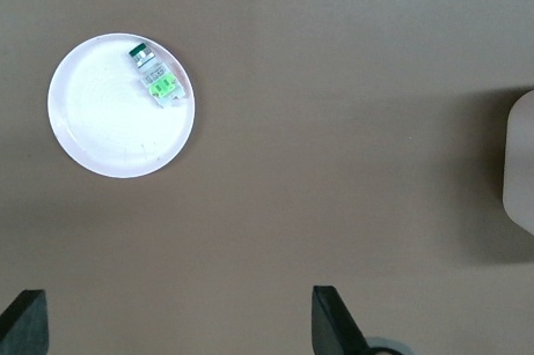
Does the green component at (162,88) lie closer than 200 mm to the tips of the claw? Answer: No.
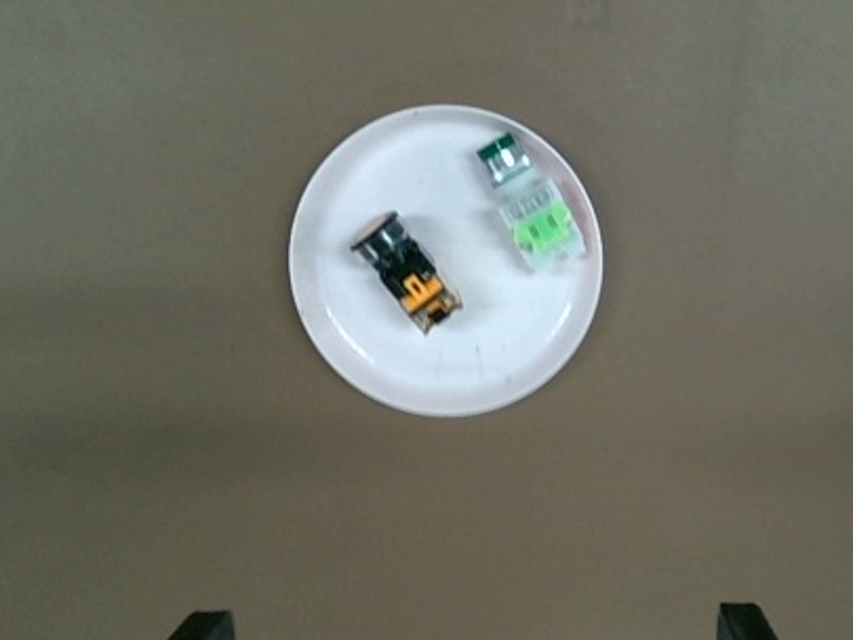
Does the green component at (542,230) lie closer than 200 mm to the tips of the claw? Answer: No.
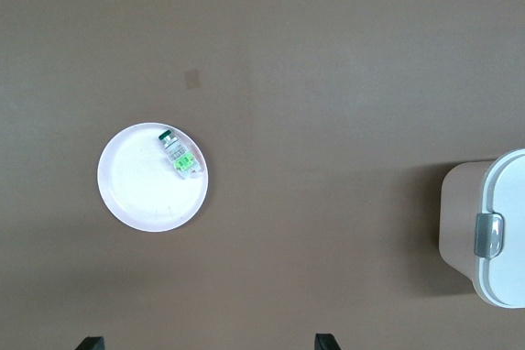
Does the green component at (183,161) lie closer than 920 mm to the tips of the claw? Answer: Yes.
